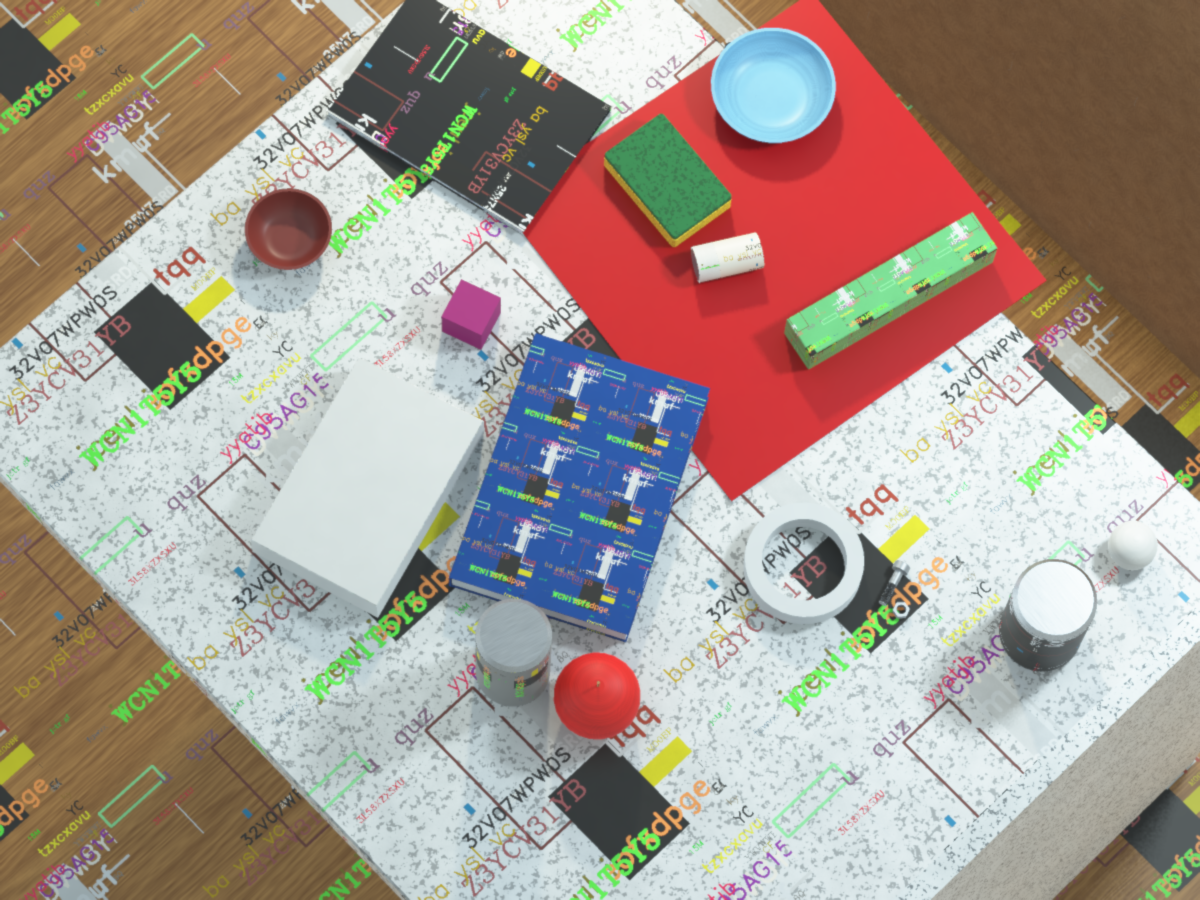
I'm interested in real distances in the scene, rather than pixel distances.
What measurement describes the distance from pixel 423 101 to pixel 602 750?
2.085 ft

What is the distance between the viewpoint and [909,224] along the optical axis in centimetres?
388.5

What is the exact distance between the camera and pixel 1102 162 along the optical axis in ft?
14.153

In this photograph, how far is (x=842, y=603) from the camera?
374.6 cm

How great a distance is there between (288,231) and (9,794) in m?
0.801

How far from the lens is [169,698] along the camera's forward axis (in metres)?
4.381

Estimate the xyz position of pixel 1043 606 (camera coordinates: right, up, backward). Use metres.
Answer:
(0.384, -0.136, -3.660)

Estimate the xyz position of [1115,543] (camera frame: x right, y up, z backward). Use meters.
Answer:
(0.459, -0.083, -3.759)

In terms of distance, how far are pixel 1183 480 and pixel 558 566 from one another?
991 mm

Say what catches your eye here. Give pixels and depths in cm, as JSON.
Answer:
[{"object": "block", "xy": [471, 314], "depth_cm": 380.6}, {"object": "sponge", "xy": [667, 180], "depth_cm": 386.5}]

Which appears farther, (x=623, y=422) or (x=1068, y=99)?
(x=1068, y=99)

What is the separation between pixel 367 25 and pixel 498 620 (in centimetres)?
118.0

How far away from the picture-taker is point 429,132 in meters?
3.893

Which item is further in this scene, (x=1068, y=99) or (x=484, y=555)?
(x=1068, y=99)

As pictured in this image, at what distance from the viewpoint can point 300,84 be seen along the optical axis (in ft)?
15.099

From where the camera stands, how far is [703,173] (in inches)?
152.28

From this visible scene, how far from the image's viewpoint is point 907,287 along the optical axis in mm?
3825
